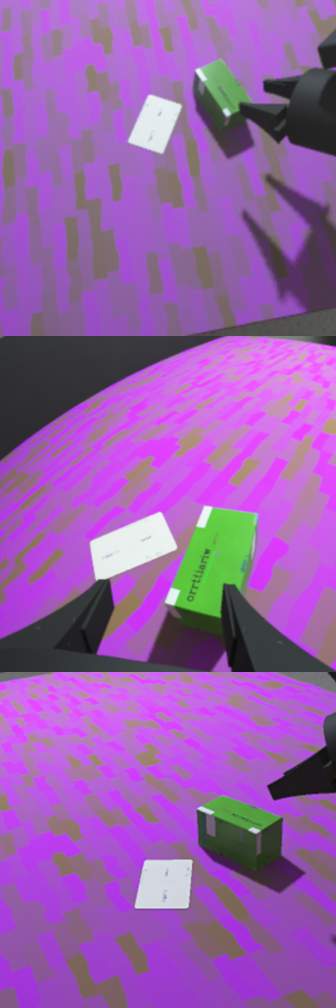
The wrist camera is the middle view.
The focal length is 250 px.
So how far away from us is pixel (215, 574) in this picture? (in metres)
0.158

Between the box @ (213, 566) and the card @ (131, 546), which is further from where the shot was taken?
card

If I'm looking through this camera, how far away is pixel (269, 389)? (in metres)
0.441

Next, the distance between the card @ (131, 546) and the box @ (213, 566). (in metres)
0.112

